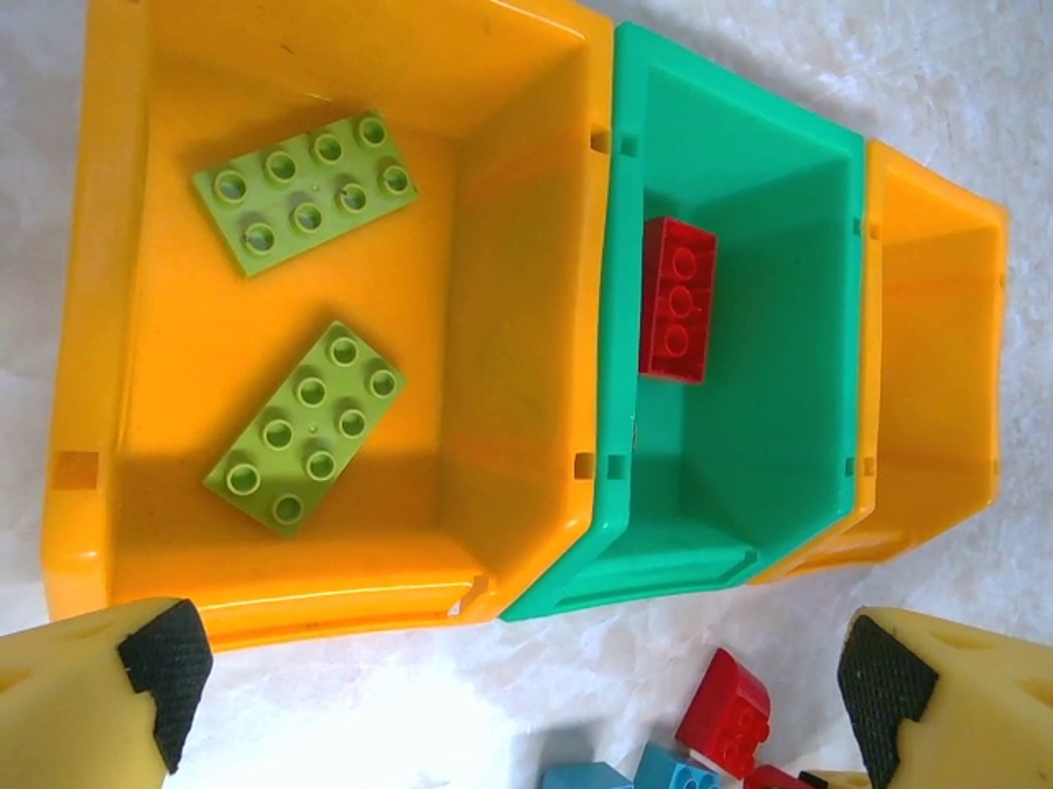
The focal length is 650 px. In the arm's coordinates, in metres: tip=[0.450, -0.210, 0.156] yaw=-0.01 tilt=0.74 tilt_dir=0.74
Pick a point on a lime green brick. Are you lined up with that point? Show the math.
Lime green brick: pixel (283, 464)
Where the gripper would land if it went straight down: (296, 520)
Error right in the picture: about -0.003 m
Error up in the picture: about 0.017 m
Picture right, in the arm's axes = (cos(yaw), sin(yaw)) = (cos(-0.01), sin(-0.01)) = (1.000, -0.010)
Picture up, in the arm's axes = (-sin(yaw), cos(yaw)) = (0.010, 1.000)
Move = error right * picture right + error up * picture up = -0.003 * (1.000, -0.010) + 0.017 * (0.010, 1.000) = (-0.003, 0.017) m
New position = tip + move = (0.450, -0.210) + (-0.003, 0.017) = (0.447, -0.193) m
Distance to move = sqrt((-0.003)^2 + 0.017^2) = 0.017 m
Lined up (within 0.02 m)? 0.017 < 0.02, so yes
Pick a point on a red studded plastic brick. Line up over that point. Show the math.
Red studded plastic brick: pixel (678, 250)
Where the gripper would land if it went straight down: (296, 520)
Error right in the picture: about 0.147 m
Error up in the picture: about 0.099 m
Picture right, in the arm's axes = (cos(yaw), sin(yaw)) = (cos(-0.01), sin(-0.01)) = (1.000, -0.010)
Picture up, in the arm's axes = (-sin(yaw), cos(yaw)) = (0.010, 1.000)
Move = error right * picture right + error up * picture up = 0.147 * (1.000, -0.010) + 0.099 * (0.010, 1.000) = (0.148, 0.098) m
New position = tip + move = (0.450, -0.210) + (0.148, 0.098) = (0.598, -0.112) m
Distance to move = sqrt(0.148^2 + 0.098^2) = 0.178 m
Lined up already (within 0.02 m)? 0.178 >= 0.02, so no
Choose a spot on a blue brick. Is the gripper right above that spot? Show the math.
Blue brick: pixel (667, 765)
Where the gripper would land if it went straight down: (296, 520)
Error right in the picture: about 0.161 m
Error up in the picture: about -0.122 m
Picture right, in the arm's axes = (cos(yaw), sin(yaw)) = (cos(-0.01), sin(-0.01)) = (1.000, -0.010)
Picture up, in the arm's axes = (-sin(yaw), cos(yaw)) = (0.010, 1.000)
Move = error right * picture right + error up * picture up = 0.161 * (1.000, -0.010) + (-0.122) * (0.010, 1.000) = (0.160, -0.124) m
New position = tip + move = (0.450, -0.210) + (0.160, -0.124) = (0.610, -0.334) m
Distance to move = sqrt(0.160^2 + (-0.124)^2) = 0.202 m
Lined up (within 0.02 m)? 0.202 >= 0.02, so no
